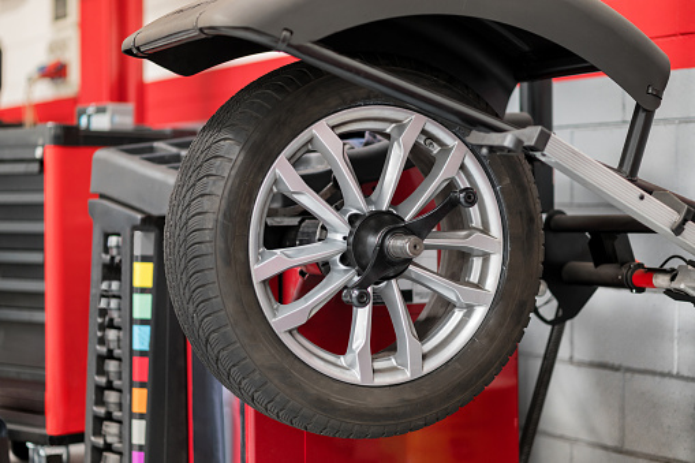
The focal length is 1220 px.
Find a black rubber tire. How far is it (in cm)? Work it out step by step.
Position in the image: (231, 283)
Edges: (187, 157), (482, 389)
Span in pixels = √((482 - 187)² + (389 - 157)²) = 375 px
Real span ≈ 59.8 cm
Depth = focal length × real span / span in pixels = 1220 × 59.8 / 375 = 194.5 cm
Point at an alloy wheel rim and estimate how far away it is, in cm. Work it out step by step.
Position in the image: (448, 242)
Edges: (369, 108), (396, 381)
Span in pixels = √((396 - 369)² + (381 - 108)²) = 274 px
Real span ≈ 46.4 cm
Depth = focal length × real span / span in pixels = 1220 × 46.4 / 274 = 206.6 cm
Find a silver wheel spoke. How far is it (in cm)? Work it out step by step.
Position in the image: (403, 331)
Edges: (389, 282), (415, 377)
Span in pixels = √((415 - 389)² + (377 - 282)²) = 98 px
Real span ≈ 16.8 cm
Depth = focal length × real span / span in pixels = 1220 × 16.8 / 98 = 209.1 cm
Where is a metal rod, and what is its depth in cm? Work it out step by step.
Position in the image: (395, 88)
Edges: (288, 47), (512, 129)
Span in pixels = √((512 - 288)² + (129 - 47)²) = 239 px
Real span ≈ 37.0 cm
Depth = focal length × real span / span in pixels = 1220 × 37.0 / 239 = 188.9 cm
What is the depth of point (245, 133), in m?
1.922
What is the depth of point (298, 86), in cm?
195.9
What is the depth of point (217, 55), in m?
2.007
